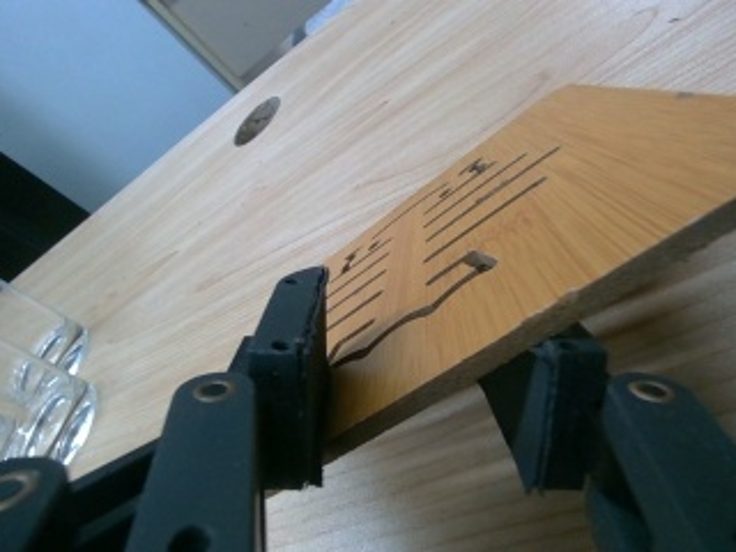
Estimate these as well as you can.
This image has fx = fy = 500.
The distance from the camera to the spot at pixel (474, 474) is 134mm.
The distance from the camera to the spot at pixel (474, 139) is 211mm.
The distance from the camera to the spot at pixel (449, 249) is 113mm.
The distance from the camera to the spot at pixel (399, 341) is 93mm.
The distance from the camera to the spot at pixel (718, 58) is 158mm.
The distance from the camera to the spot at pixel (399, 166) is 234mm.
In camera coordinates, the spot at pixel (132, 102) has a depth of 1520mm.
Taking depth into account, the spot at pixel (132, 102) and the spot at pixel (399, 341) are 1694mm apart.
